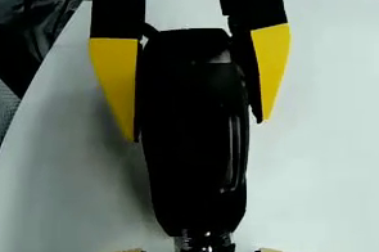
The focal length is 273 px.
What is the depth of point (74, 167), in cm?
16.9
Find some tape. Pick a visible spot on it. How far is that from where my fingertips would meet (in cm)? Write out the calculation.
Where the fingertips would meet: pixel (200, 248), depth ≈ 12.5 cm
Tape: pixel (191, 157), depth ≈ 10.0 cm
Ahead = object depth − fingertip depth = 10.0 − 12.5 = -2.5 cm
Right of the fingertips ≈ -0.4 cm
Down from the fingertips ≈ -4.9 cm
Distance = √(ahead² + right² + down²) = √((-2.5)² + (-0.4)² + (-4.9)²) = 5.5 cm
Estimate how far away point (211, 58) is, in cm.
10.3
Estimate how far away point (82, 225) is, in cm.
14.0
